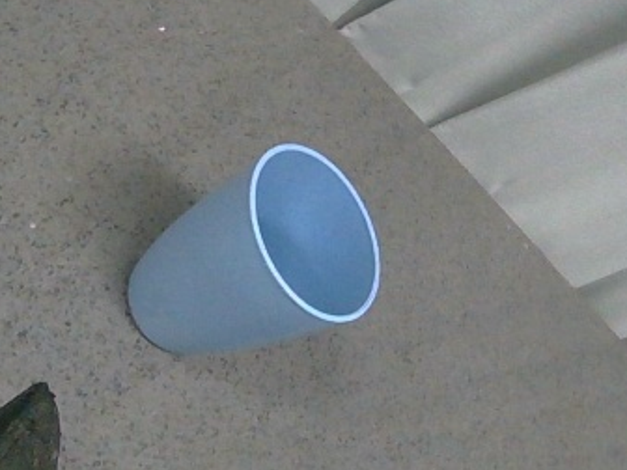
Prompt: How much lateral travel brings the tool tip in line with the blue cup? Round it. Tell me briefly.
Response: Estimate: 2 cm to the left.

Prompt: Camera-to-blue cup range? Round it. Tell me briefly.
Response: Close to 28 cm.

